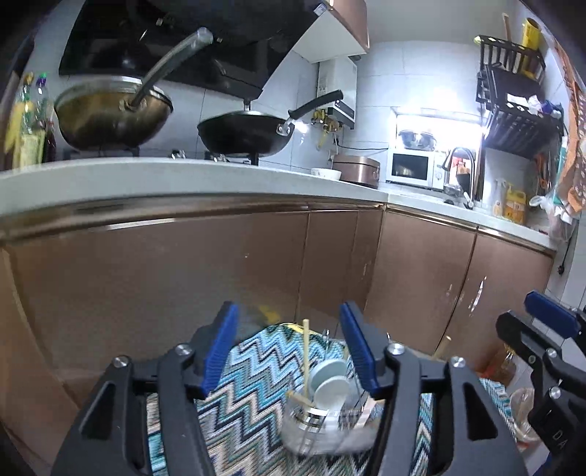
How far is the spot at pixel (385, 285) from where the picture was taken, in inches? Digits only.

39.5

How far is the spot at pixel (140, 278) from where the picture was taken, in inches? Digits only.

9.8

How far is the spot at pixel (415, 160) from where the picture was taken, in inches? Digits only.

49.0

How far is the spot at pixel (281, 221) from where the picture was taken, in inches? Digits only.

17.5

